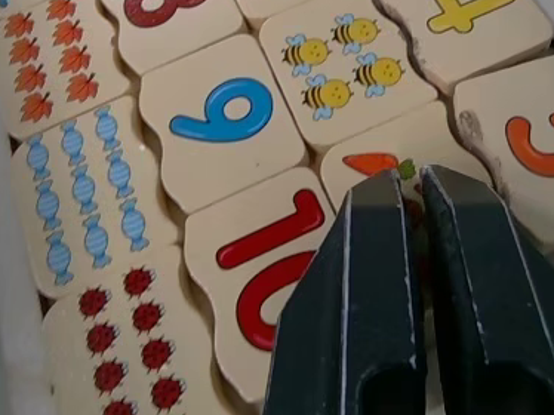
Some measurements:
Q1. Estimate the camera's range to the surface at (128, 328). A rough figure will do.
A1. 11 centimetres

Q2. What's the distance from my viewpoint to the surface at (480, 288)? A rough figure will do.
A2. 7 centimetres

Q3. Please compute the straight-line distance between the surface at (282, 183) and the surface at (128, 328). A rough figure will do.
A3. 4 centimetres

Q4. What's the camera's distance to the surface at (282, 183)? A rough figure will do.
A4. 11 centimetres

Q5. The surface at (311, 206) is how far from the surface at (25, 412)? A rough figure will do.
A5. 6 centimetres

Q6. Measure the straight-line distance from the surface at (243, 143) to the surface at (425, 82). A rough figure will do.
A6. 4 centimetres

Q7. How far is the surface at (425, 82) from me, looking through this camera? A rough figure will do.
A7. 11 centimetres

